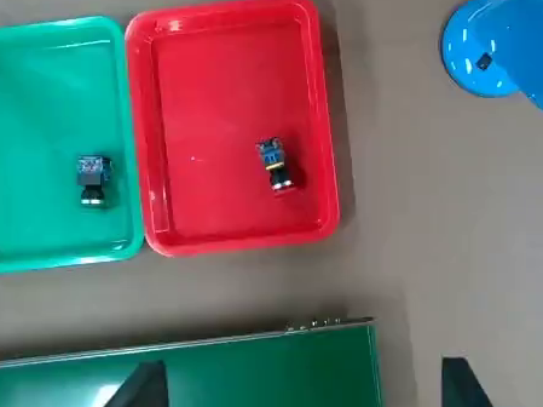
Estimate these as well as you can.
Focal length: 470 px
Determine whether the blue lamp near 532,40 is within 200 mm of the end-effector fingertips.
no
